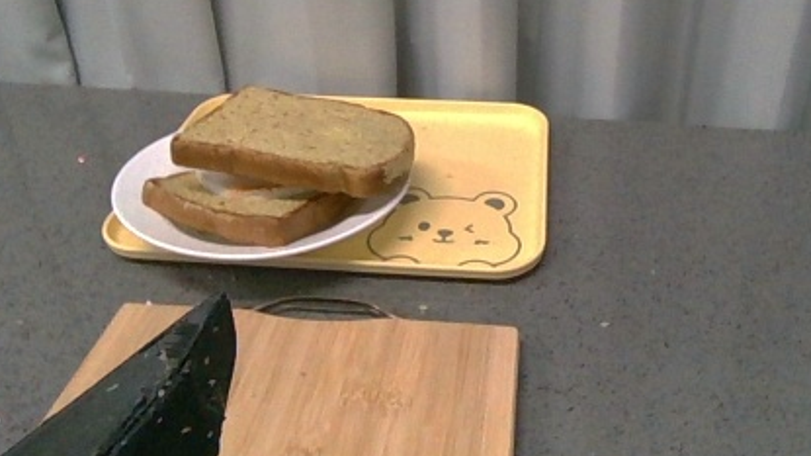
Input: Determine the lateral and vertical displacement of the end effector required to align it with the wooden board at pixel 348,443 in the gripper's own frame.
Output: left: 70 mm / down: 250 mm
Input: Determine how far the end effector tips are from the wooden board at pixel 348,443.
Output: ~315 mm
